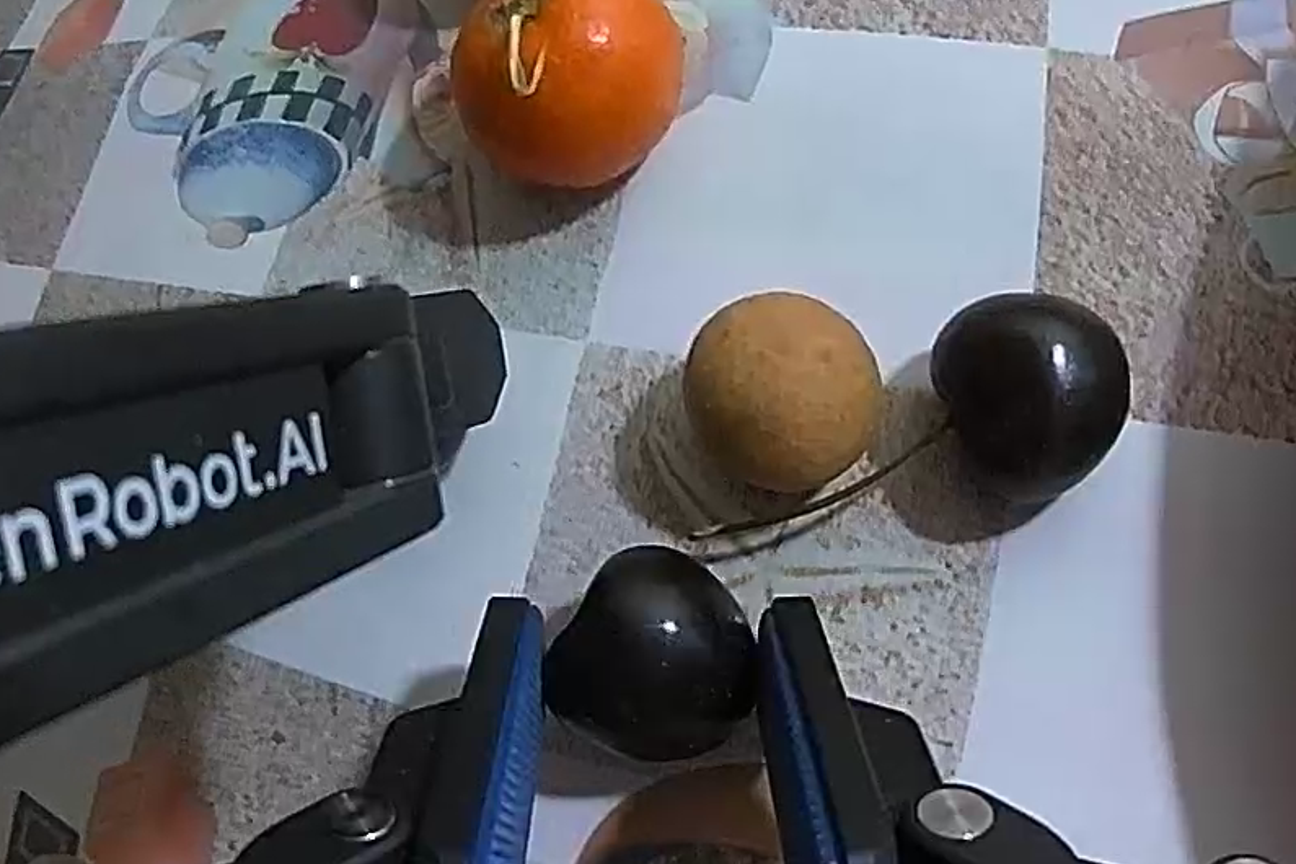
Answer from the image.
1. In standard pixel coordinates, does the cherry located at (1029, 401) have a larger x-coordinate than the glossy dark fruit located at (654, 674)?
yes
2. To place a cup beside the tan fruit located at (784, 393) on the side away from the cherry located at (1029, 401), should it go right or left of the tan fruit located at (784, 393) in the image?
left
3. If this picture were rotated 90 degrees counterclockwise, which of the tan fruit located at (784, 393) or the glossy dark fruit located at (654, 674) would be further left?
the tan fruit
